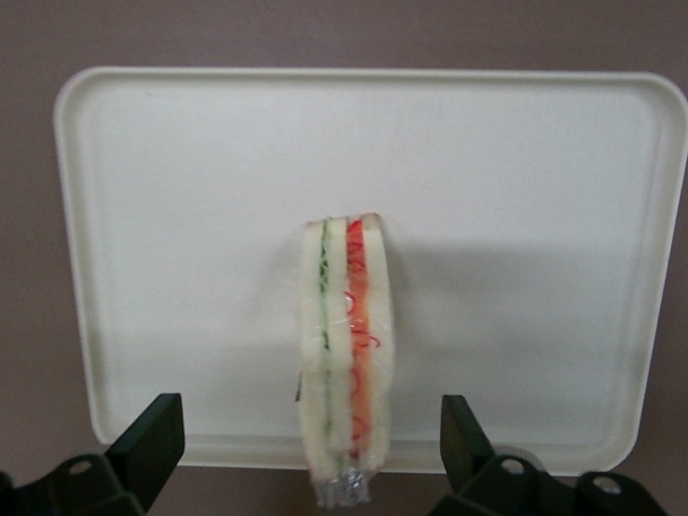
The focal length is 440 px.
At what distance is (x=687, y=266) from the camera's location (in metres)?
0.28

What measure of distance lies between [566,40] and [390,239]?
0.15m

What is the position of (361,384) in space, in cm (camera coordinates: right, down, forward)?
(0.9, 6.2, 21.6)

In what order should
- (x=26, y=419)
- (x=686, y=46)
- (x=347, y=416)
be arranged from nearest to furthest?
1. (x=347, y=416)
2. (x=686, y=46)
3. (x=26, y=419)

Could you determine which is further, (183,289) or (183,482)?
(183,482)

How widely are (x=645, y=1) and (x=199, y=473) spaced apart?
421mm

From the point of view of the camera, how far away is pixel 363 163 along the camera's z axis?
0.27 metres

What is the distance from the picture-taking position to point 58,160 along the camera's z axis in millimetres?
280

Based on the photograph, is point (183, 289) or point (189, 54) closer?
point (189, 54)

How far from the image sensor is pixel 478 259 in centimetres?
28.2

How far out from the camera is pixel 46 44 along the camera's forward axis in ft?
0.87

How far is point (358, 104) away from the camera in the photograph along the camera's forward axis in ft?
0.87

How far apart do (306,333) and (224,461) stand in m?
0.15

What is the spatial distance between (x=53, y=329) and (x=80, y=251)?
62 millimetres

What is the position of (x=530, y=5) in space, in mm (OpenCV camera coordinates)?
(108, -146, 252)

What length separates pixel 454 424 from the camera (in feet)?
0.41

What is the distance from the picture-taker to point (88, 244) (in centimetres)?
28.8

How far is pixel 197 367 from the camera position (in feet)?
1.00

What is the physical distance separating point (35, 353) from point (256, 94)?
237mm

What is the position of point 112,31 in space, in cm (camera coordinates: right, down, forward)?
(-13.9, -13.6, 26.3)

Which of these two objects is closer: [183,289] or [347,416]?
[347,416]

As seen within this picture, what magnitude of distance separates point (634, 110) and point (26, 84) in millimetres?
370

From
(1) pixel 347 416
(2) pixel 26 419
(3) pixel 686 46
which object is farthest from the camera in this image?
(2) pixel 26 419
